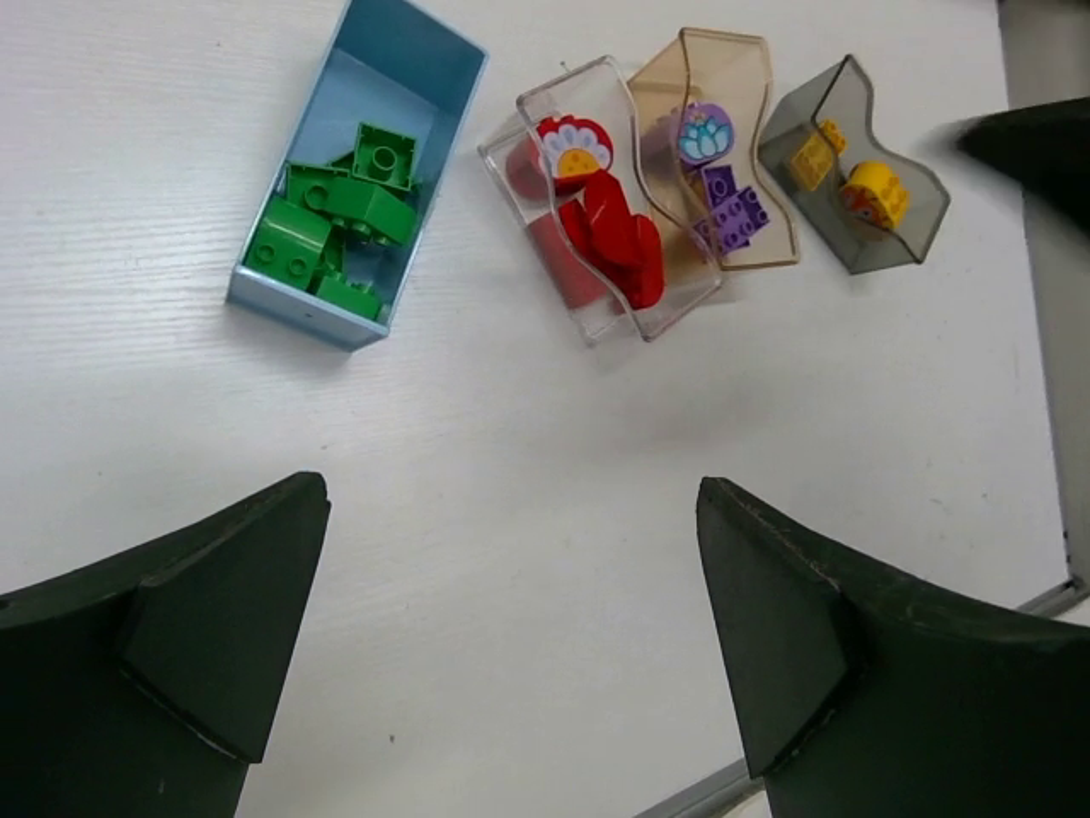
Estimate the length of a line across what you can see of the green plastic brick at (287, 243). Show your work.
Physical span ≈ 3.1 cm
Opposite edges: (258, 230), (319, 257)
Span in pixels = √((319 - 258)² + (257 - 230)²) = 67 px
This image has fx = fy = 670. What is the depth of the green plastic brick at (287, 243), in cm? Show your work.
Distance from the camera = focal length × physical span / span in pixels = 670 × 3.1 / 67 = 31.0 cm
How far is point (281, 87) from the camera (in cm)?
37.4
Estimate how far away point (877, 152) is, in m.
0.57
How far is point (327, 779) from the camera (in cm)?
37.3
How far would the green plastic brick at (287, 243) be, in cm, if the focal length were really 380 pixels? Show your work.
Distance from the camera = focal length × physical span / span in pixels = 380 × 3.1 / 67 = 17.6 cm
